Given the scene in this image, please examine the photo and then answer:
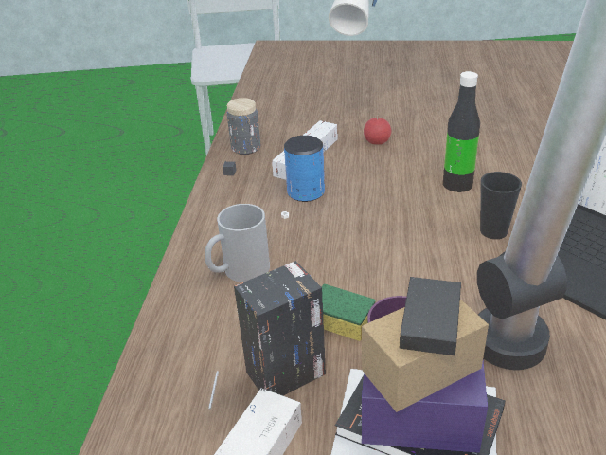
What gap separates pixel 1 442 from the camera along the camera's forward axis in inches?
75.79

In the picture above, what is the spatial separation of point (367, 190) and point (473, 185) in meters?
0.213

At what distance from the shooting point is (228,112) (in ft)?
4.532

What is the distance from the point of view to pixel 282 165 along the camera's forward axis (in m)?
1.316

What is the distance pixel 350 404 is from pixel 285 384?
0.353 feet

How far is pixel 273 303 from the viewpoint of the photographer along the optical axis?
0.794 m

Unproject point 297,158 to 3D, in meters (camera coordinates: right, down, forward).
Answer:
(-0.010, -0.127, 1.207)

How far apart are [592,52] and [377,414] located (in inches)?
17.17

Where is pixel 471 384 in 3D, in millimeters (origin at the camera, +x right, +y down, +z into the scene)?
(186, 174, 713)

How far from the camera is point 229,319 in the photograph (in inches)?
39.70

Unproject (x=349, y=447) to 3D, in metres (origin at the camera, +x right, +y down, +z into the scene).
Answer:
(0.056, 0.262, 0.774)

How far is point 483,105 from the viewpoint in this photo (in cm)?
157.4

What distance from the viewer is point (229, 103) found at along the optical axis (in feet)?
4.548

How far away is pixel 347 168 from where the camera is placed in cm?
136.1

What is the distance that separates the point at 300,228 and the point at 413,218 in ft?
0.690

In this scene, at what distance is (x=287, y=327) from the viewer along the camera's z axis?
81.8cm
